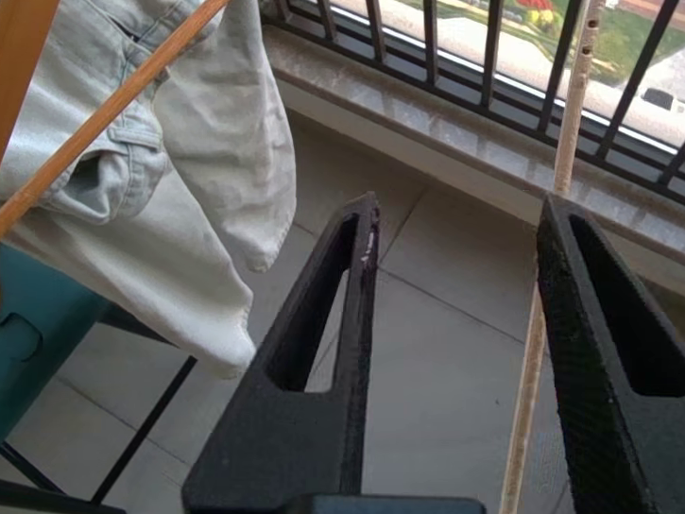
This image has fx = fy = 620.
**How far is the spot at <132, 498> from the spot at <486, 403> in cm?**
approximately 82 centimeters

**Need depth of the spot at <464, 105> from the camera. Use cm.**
approximately 128 centimeters

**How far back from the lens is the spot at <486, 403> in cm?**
approximately 140 centimeters

